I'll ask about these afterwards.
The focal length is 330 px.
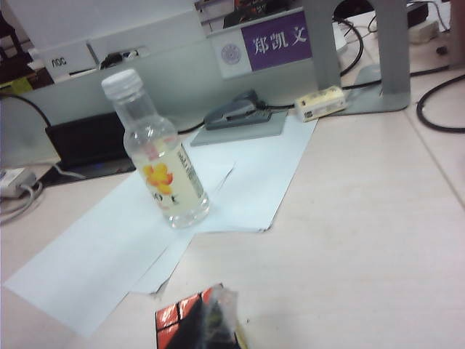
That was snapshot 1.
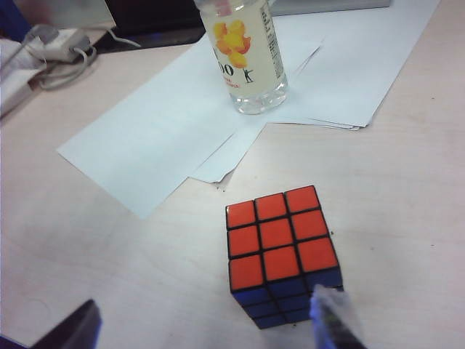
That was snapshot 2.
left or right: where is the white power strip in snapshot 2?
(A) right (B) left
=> B
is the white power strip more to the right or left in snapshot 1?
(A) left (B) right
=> A
